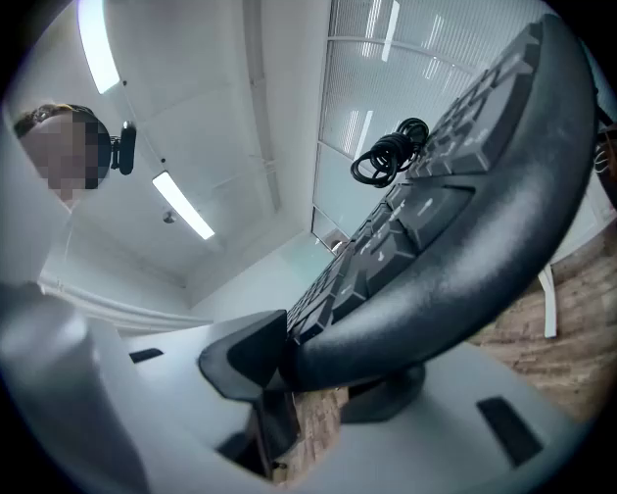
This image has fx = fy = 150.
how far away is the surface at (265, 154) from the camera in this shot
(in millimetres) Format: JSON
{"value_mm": 2202}

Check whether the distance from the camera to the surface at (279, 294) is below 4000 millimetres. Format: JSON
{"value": true}

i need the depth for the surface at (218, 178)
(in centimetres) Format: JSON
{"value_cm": 196.8}

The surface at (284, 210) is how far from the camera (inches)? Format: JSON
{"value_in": 136.5}

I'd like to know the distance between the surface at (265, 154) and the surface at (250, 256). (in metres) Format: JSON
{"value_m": 1.953}

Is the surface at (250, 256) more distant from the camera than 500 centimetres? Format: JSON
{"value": false}

